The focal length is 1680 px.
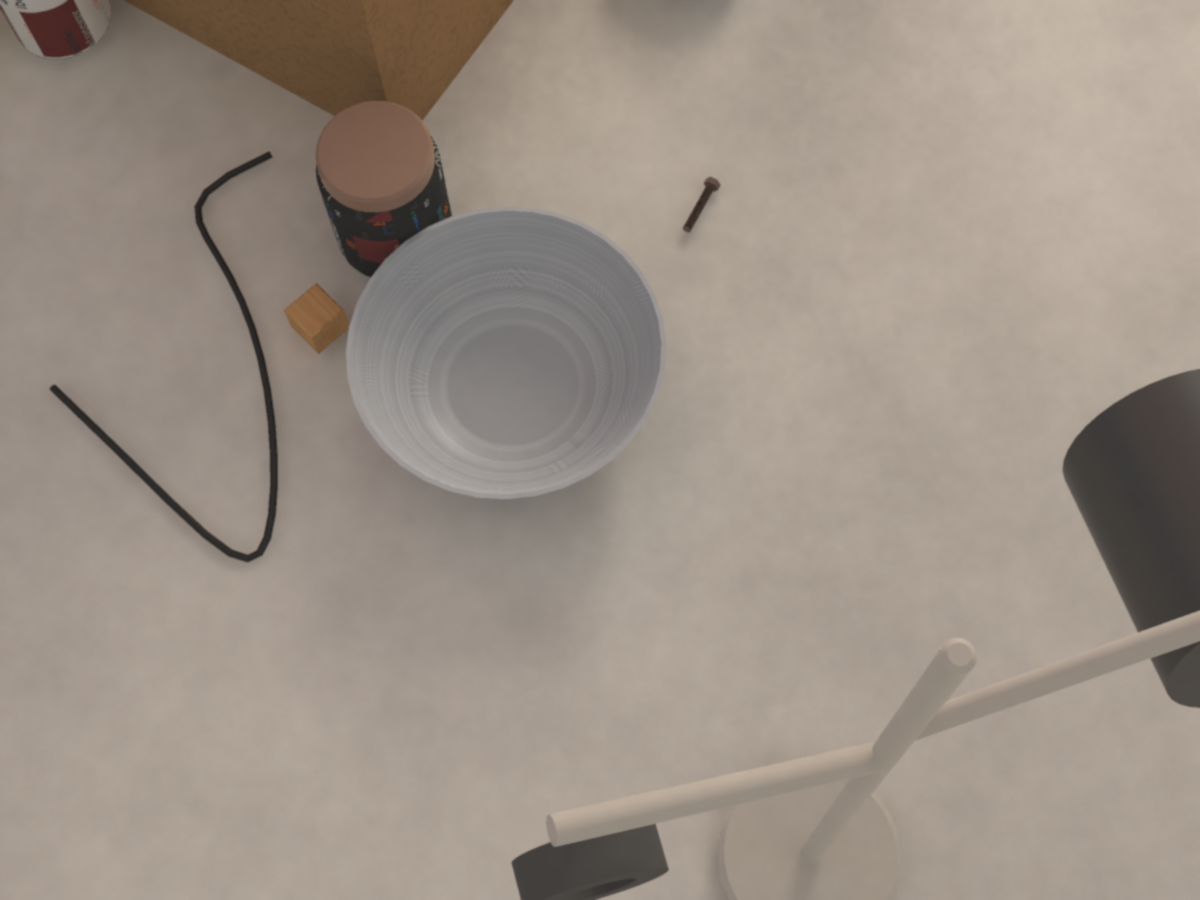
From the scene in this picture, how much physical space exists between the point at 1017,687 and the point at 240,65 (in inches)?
29.39

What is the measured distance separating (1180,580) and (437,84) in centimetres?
66.3

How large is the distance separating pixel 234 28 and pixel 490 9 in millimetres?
168

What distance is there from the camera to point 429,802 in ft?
3.12

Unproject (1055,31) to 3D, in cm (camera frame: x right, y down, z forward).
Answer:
(30.6, -28.1, 112.9)

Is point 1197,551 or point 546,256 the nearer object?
point 1197,551

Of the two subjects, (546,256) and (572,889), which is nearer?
(572,889)

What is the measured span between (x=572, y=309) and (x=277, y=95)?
10.18 inches

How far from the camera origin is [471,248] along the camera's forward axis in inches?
40.78

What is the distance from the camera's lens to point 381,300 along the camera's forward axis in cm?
101.5

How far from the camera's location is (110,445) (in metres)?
1.03

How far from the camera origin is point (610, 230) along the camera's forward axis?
3.546 ft

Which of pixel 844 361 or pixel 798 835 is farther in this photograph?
pixel 844 361

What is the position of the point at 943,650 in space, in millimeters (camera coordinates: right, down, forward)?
(104, 61, 507)

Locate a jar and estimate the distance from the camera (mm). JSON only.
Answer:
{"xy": [379, 180], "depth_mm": 979}

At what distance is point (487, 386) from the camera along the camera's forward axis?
1039 millimetres

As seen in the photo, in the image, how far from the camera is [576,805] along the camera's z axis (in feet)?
3.12

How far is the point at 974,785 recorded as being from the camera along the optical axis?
95.0 centimetres
